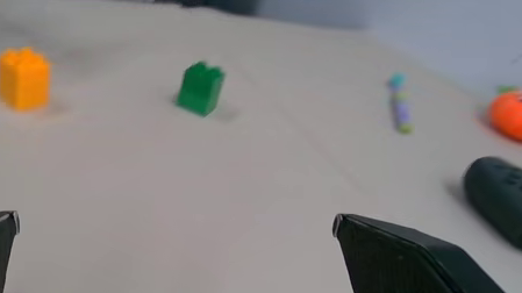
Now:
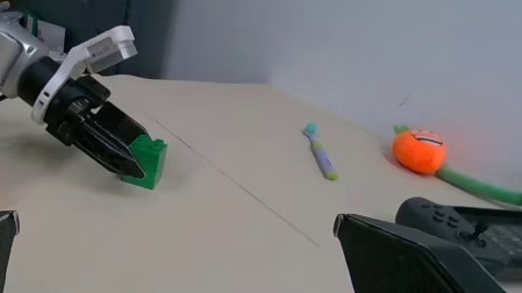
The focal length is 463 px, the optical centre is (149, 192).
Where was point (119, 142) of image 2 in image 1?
moved
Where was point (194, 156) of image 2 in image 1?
[257, 92]
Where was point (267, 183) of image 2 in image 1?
[329, 126]
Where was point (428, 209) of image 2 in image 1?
[502, 170]
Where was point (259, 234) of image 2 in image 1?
[304, 172]
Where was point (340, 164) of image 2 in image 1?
[419, 119]
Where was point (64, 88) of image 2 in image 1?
moved
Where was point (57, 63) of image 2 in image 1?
moved
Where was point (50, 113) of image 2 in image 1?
moved
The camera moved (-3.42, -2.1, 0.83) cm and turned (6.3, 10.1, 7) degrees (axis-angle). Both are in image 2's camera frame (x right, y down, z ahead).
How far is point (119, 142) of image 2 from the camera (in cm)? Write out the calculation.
In image 1: it moved, so can't triangulate
Depth: about 39.7 cm
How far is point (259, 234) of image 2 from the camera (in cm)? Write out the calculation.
In image 1: (304, 172)
Lens distortion: small
Without the rotation = (304, 172) rotated by (-6.3, -10.1, -7) degrees = (217, 210)
Disparity in x = 217 - 259 = -42 px
Pixels from centre = 217 - 149 = 68 px
Depth = (focal length * move right - pixels from centre * move ahead) / disparity = (463 * (-3.42) - 68 * 0.83) / (-42) = (-1583.46 - 56.44) / (-42) = -1639.9 / (-42) = 39.0 cm
